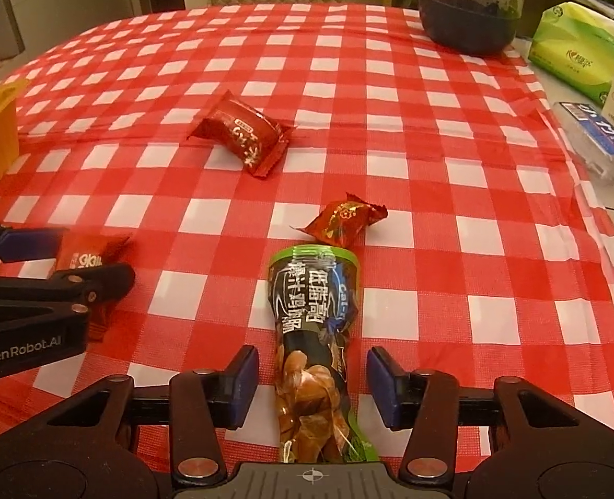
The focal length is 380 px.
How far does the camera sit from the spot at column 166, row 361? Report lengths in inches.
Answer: 6.8
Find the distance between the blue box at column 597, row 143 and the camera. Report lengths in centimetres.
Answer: 24.0
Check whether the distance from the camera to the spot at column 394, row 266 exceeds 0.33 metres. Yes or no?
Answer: no
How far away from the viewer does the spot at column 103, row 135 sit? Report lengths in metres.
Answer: 0.294
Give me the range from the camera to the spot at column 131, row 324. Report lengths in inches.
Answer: 7.3
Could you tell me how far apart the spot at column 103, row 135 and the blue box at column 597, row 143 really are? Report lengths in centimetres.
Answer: 41.1
